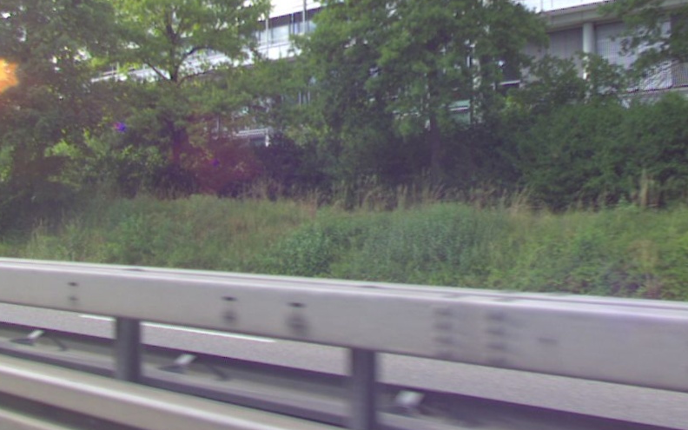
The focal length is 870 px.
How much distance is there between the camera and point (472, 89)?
23.6 m

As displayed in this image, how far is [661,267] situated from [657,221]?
190 centimetres

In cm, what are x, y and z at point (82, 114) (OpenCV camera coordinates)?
(-841, -315, 2747)

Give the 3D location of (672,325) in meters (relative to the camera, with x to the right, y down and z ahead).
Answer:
(5.23, 1.70, 14.11)

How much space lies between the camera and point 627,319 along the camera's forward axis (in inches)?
576

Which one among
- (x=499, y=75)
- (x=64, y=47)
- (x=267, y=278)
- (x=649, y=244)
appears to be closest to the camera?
(x=649, y=244)

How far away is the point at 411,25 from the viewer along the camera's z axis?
2321 cm

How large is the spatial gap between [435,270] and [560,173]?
23.9 feet

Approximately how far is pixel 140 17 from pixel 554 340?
24134 millimetres

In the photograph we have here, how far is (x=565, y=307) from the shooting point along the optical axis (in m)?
15.4

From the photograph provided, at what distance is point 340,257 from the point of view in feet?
63.7

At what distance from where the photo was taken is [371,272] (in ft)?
60.3

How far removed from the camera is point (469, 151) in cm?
2667

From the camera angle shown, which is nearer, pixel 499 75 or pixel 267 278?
pixel 267 278

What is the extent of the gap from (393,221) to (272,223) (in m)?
4.26

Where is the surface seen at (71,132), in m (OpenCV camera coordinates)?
(-8.79, -2.58, 27.55)

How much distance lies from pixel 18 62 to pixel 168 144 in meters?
10.5

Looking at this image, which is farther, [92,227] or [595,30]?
[595,30]

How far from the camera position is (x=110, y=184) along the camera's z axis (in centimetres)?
3578

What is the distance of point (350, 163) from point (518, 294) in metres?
14.8

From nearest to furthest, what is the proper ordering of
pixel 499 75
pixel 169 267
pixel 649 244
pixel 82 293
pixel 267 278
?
pixel 649 244 < pixel 82 293 < pixel 267 278 < pixel 169 267 < pixel 499 75

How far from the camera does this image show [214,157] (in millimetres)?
35302

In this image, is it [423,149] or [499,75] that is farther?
[423,149]
